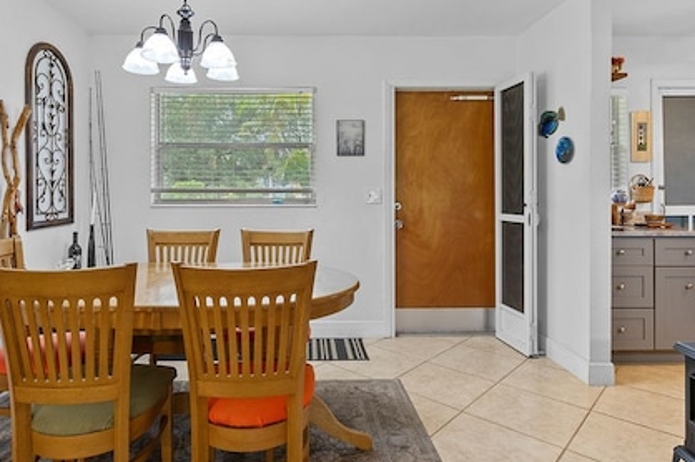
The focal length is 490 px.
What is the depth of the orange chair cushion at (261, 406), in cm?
161.2
